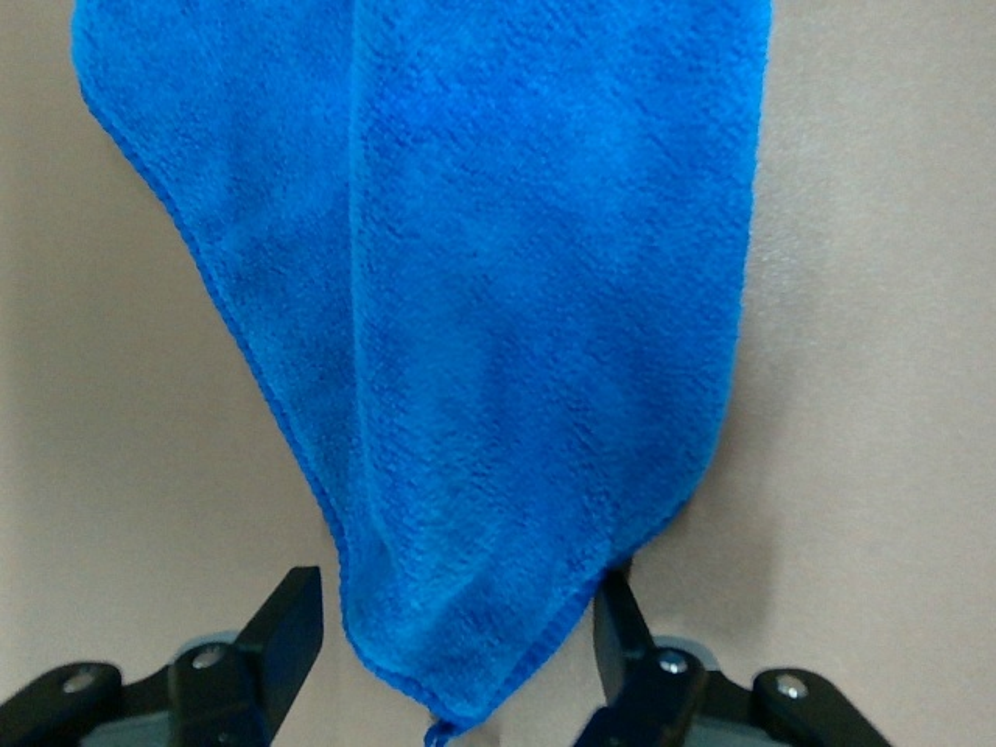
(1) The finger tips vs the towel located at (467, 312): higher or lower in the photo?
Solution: lower
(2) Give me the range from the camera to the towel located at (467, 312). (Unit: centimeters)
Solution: about 13.2 cm
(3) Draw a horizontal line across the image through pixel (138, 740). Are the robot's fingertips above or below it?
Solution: above
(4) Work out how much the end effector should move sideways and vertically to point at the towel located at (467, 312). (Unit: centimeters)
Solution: 0.3 cm right and 7.7 cm up
